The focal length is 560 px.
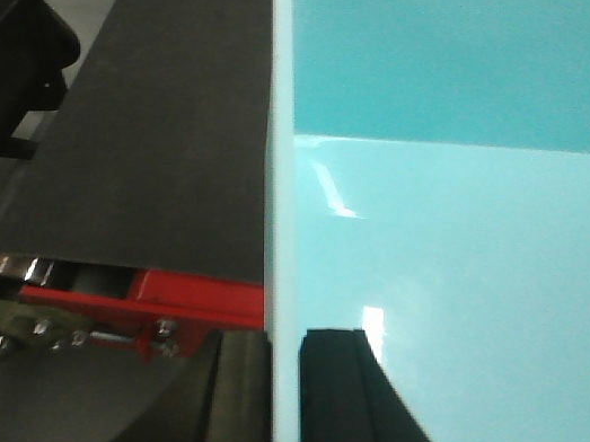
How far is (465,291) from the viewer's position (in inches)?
8.68

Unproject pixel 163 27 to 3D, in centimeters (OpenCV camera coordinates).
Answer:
(-17.9, -26.3, 74.6)

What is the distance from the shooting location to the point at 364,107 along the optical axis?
24.5 centimetres

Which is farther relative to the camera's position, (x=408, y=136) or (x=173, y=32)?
(x=173, y=32)

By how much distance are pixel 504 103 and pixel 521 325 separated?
0.311 ft

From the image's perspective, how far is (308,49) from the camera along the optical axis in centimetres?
23.5

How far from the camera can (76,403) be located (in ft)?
3.188

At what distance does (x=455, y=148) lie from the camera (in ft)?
0.828

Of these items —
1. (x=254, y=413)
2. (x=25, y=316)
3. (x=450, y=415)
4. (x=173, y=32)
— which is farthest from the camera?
(x=173, y=32)

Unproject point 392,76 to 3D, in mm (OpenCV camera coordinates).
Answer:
(41, -62, 239)

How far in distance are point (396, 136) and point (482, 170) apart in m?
0.040

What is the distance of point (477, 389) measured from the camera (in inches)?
8.34

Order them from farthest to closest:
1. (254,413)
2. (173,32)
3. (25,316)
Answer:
(173,32) → (25,316) → (254,413)

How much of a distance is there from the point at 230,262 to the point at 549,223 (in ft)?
1.097

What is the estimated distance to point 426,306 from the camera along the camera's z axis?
0.219 m

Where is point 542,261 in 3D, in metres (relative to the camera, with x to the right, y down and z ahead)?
(0.098, 0.016, 0.228)

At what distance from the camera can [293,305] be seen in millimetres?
109

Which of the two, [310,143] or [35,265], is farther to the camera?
[35,265]

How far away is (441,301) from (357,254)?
3.7cm

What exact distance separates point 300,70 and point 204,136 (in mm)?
399

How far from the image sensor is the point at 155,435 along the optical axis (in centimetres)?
7.8

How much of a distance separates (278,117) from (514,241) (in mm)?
143

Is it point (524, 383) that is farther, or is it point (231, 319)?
point (231, 319)
